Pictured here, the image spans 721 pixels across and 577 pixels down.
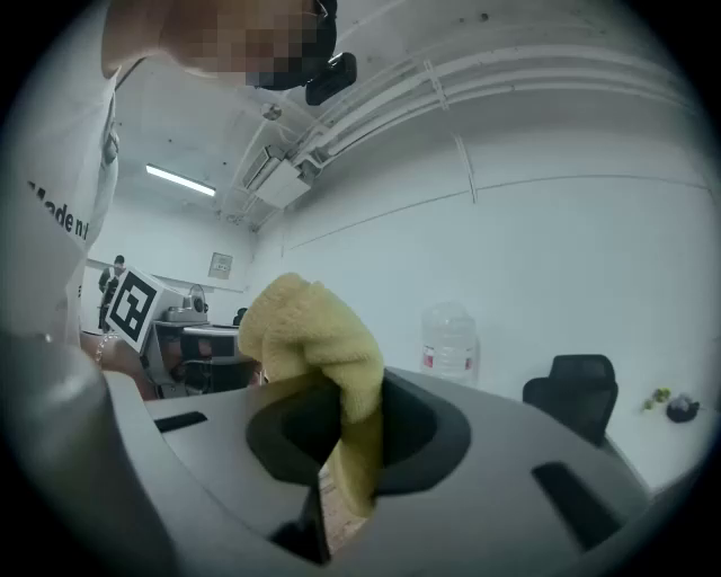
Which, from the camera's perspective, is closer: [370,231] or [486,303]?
[486,303]

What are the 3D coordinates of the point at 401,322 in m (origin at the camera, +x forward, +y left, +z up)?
(1.108, -0.255, -0.245)

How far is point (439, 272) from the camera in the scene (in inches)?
39.43

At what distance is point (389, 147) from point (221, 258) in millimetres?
3809

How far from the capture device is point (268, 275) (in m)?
2.690

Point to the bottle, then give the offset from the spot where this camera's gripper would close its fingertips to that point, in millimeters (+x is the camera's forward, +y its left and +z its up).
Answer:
[453,342], offset (564, -398, -190)

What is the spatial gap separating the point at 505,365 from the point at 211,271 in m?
4.617

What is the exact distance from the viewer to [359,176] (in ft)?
5.317

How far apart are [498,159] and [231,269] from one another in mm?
4605

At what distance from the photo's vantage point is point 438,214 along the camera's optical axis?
105.4 centimetres

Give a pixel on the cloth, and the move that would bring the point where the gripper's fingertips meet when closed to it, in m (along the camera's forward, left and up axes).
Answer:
[321,362], offset (-0.020, 0.016, 0.012)

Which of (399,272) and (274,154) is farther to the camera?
(274,154)

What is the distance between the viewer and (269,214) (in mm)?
2920

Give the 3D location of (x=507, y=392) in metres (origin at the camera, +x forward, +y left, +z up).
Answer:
(0.642, -0.752, -0.557)

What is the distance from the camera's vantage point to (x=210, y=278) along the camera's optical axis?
291.2 cm

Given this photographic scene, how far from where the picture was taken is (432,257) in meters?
1.048

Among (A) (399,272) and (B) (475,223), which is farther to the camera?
(A) (399,272)

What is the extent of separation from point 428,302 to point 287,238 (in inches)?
88.47

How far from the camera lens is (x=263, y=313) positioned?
0.088 metres
